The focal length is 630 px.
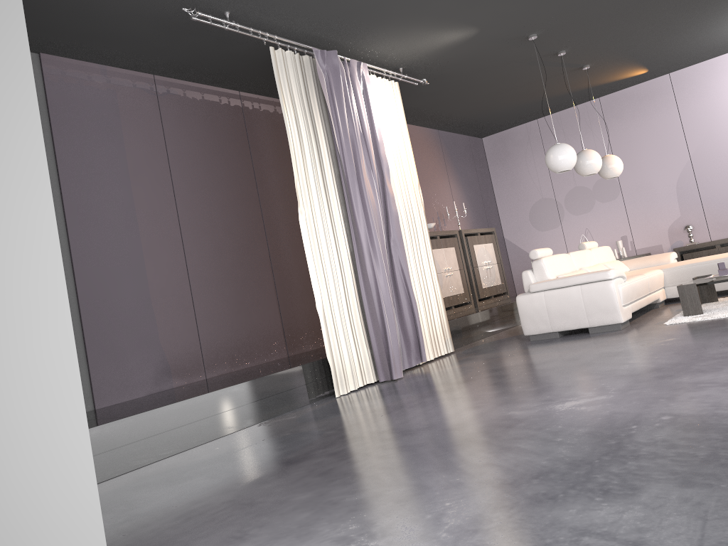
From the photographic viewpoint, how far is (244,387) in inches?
171

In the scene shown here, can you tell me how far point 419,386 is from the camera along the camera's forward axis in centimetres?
458

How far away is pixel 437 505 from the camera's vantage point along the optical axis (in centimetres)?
202

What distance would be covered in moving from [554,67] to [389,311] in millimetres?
4172

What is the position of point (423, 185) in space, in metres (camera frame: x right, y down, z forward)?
(0.84, -0.80, 8.86)

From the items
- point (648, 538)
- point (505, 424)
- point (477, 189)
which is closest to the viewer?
point (648, 538)

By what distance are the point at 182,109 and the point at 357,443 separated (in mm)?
3786

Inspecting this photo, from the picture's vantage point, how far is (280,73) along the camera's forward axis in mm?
5139

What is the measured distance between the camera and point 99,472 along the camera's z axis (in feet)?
11.3

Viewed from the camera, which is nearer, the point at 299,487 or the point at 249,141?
the point at 299,487

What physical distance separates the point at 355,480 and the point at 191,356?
10.1 feet

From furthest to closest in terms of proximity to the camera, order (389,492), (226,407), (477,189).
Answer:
1. (477,189)
2. (226,407)
3. (389,492)

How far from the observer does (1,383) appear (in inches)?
83.2

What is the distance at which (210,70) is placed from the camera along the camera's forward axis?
5703mm

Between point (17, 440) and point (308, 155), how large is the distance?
3.46 meters

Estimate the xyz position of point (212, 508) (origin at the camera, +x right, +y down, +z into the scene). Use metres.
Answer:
(-0.60, 1.06, 2.50)

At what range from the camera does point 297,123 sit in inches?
202

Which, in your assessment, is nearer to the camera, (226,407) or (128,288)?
(226,407)

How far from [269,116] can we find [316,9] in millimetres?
1869

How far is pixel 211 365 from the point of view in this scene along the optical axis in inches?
212

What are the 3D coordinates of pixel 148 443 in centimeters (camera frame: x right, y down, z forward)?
(-127, 119, 370)

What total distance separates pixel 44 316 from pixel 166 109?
401cm

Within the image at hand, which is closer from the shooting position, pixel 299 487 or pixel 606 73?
pixel 299 487
